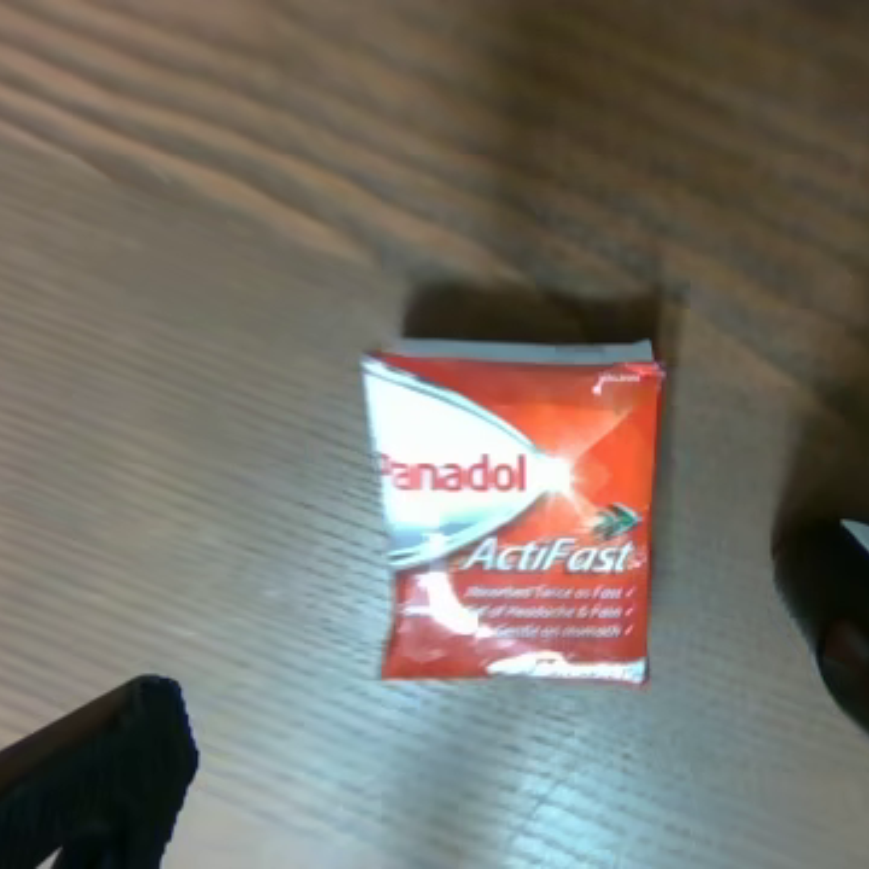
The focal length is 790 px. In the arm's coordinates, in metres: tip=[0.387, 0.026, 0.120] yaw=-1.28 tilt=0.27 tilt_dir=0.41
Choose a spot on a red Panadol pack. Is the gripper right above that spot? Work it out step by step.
Red Panadol pack: pixel (512, 423)
Where the gripper would land: (550, 504)
Gap right in the picture: about -0.010 m
Gap up in the picture: about 0.020 m
Picture right, in the arm's axes = (cos(yaw), sin(yaw)) = (cos(-1.28), sin(-1.28)) = (0.287, -0.958)
Picture up, in the arm's axes = (-sin(yaw), cos(yaw)) = (0.958, 0.287)
Move = gap right * picture right + gap up * picture up = -0.010 * (0.287, -0.958) + 0.020 * (0.958, 0.287) = (0.016, 0.015) m
Target = tip + move = (0.387, 0.026) + (0.016, 0.015) = (0.403, 0.041) m
Distance to move = sqrt(0.016^2 + 0.015^2) = 0.022 m
Lined up (within 0.02 m)? 0.022 >= 0.02, so no
